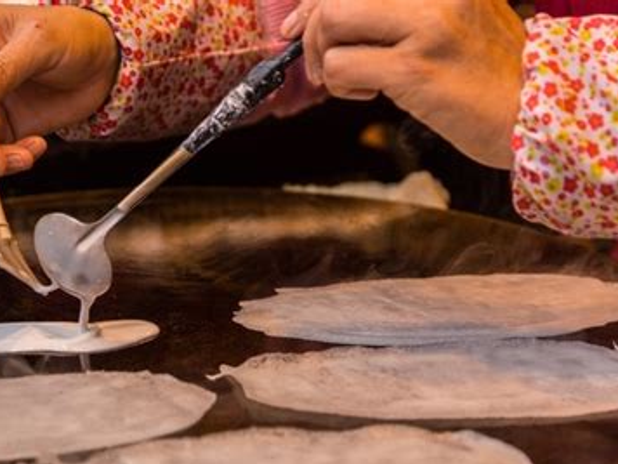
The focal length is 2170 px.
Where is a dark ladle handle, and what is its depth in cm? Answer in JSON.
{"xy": [243, 98], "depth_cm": 116.6}
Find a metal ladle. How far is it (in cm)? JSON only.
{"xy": [87, 240], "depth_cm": 120.8}
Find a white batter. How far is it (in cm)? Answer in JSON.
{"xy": [40, 338], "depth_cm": 116.8}
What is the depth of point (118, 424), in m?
1.05
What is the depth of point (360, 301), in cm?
121.7
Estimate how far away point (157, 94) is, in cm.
138.3
